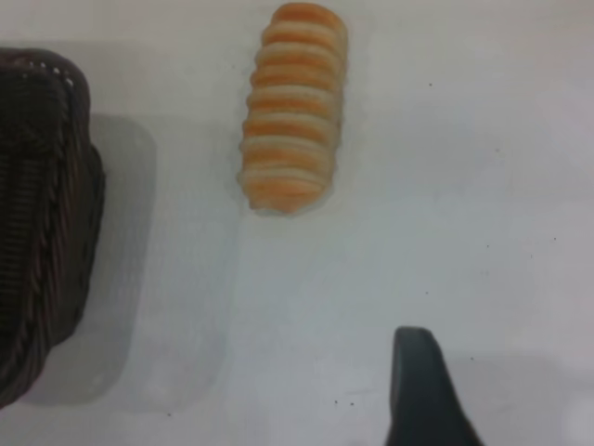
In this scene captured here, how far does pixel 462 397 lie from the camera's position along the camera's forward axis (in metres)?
0.343

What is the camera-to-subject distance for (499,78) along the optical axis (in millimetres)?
397

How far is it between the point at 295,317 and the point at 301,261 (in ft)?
0.123

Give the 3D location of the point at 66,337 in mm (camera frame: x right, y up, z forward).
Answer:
(-150, -73, 378)

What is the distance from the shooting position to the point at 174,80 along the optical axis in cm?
42.8

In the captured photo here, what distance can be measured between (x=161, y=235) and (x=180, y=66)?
13.3 centimetres

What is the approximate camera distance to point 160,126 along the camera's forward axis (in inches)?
16.50

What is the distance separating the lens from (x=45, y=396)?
374 mm

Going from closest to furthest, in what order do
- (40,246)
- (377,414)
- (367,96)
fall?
1. (40,246)
2. (377,414)
3. (367,96)

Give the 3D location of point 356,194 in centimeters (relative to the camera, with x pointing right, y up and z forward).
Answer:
(4.5, 2.3, 38.7)

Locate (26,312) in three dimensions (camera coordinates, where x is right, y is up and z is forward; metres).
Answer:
(-0.134, -0.043, 0.287)

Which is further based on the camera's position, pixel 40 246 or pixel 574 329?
pixel 574 329

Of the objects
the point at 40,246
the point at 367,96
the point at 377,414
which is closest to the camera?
the point at 40,246

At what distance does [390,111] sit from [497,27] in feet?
0.324

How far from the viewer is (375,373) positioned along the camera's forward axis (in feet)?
1.158

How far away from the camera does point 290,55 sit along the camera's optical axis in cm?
37.7

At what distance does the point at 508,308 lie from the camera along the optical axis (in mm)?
354

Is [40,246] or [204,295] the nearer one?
[40,246]

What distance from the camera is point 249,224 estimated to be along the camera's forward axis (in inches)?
15.36

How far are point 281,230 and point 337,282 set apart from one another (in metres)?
0.052

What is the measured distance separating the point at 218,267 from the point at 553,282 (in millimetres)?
215

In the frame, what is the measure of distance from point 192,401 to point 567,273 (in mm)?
249
